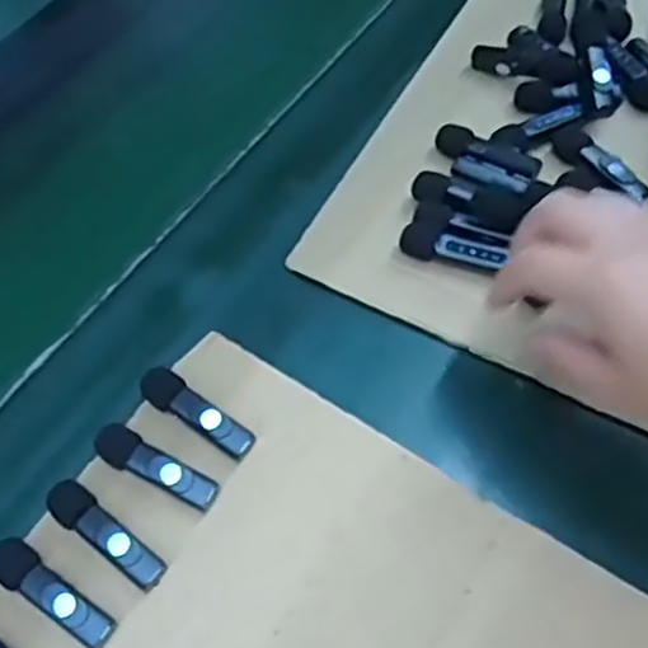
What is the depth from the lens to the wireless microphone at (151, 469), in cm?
36.6
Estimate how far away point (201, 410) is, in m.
0.373
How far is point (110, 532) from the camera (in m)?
0.344
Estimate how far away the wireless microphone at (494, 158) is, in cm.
45.7
